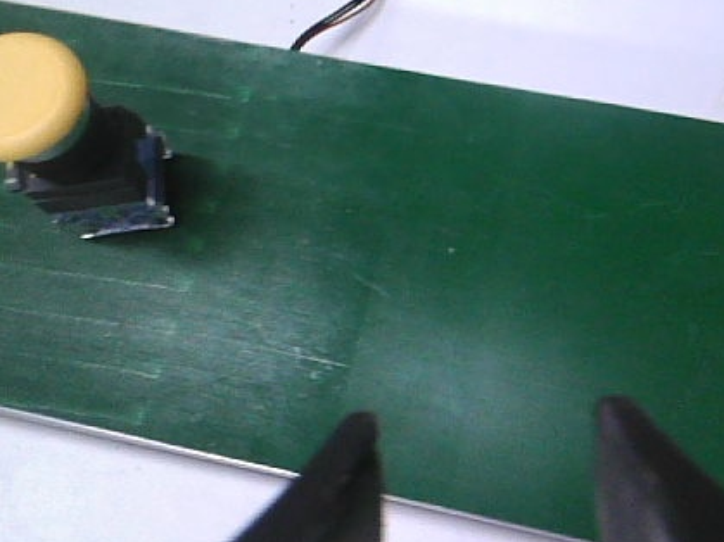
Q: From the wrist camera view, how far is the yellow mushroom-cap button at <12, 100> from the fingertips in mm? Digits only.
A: 178
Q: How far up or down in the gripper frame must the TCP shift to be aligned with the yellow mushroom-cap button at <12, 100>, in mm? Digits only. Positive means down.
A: -26
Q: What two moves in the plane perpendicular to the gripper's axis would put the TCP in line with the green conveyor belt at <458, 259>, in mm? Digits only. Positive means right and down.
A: [-11, 35]
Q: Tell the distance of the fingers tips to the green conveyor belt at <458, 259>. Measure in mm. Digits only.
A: 171
